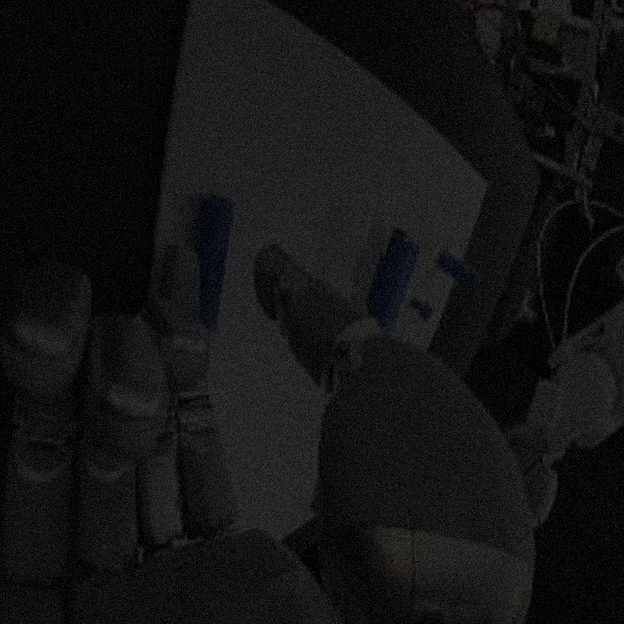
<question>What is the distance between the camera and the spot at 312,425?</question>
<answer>Close to 29.3 cm.</answer>
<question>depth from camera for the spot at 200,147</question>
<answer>Close to 12.6 cm.</answer>
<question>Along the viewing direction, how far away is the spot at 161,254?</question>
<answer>About 13.0 cm.</answer>
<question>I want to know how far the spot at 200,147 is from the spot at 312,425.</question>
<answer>roughly 22.0 cm</answer>
